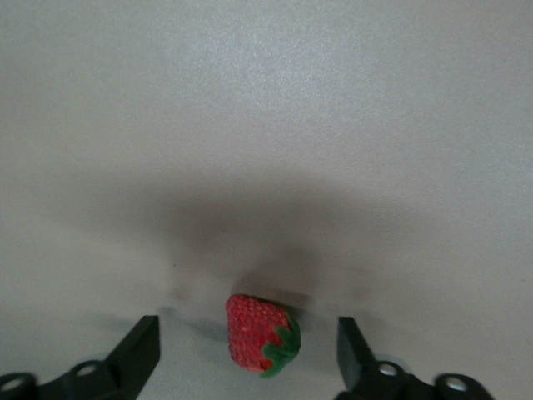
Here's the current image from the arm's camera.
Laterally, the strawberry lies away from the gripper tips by 0.8cm to the right.
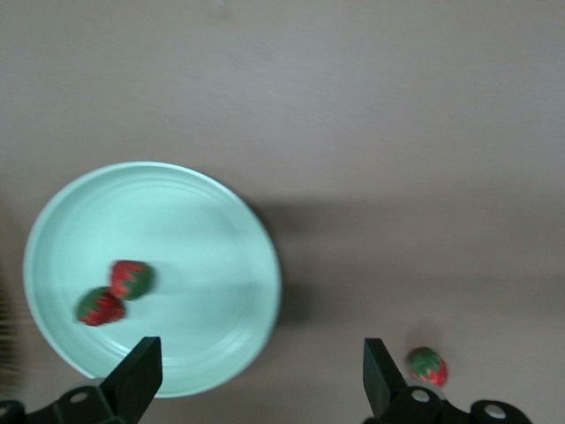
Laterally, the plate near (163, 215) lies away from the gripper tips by 9.0cm to the left.
